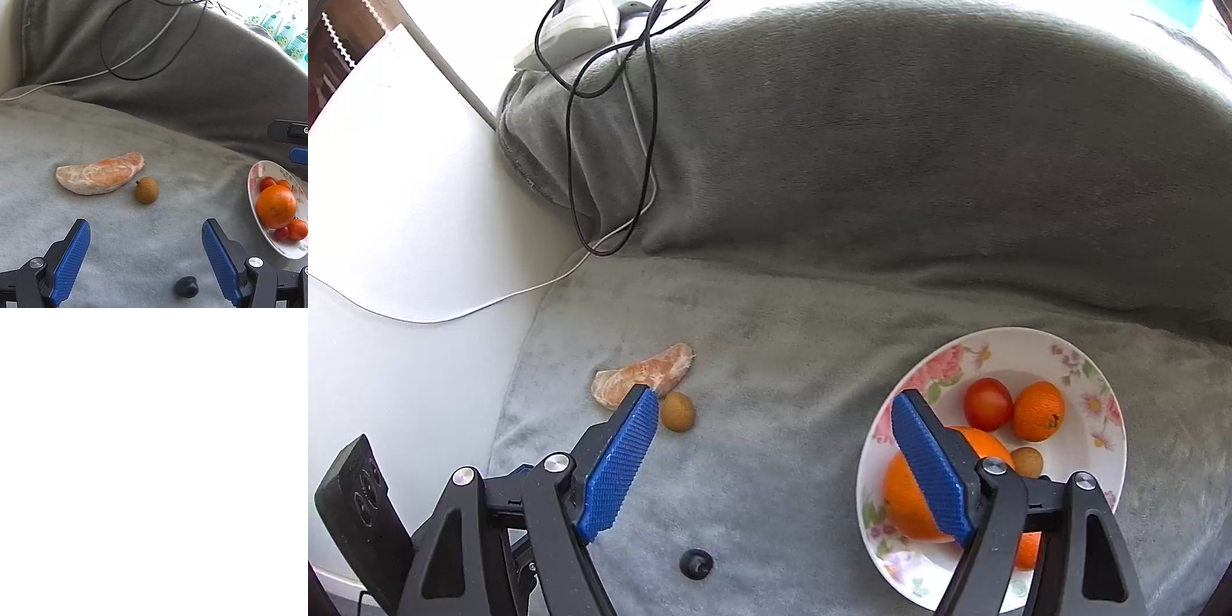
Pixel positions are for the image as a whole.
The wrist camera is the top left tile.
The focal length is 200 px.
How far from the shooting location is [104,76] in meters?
0.307

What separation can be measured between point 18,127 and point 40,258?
0.727 ft

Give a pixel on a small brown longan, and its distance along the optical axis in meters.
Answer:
(147,189), 0.222 meters

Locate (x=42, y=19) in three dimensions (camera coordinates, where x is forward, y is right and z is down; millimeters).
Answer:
(217, -159, -202)

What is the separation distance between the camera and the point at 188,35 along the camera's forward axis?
246 mm

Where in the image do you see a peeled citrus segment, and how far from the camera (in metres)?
(100, 173), 0.210 metres

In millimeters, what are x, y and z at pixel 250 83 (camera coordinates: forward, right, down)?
(285, 153, -114)

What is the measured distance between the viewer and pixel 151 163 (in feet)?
0.885

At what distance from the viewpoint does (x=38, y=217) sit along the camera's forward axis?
0.576 feet

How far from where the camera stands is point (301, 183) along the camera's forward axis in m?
0.393

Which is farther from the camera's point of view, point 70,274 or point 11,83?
point 11,83

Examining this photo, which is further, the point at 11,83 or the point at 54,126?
the point at 11,83

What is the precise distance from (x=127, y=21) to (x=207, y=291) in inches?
13.91

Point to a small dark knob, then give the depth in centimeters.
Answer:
(185, 287), 16.9 centimeters

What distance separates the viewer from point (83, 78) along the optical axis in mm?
307

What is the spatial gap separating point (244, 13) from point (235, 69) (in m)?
0.487

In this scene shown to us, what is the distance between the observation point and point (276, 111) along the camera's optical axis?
31.5 cm

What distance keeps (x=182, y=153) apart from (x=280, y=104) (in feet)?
0.666

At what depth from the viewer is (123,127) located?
289 millimetres

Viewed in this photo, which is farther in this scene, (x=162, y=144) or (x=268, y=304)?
(x=162, y=144)

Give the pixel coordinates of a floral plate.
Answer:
(306,214)
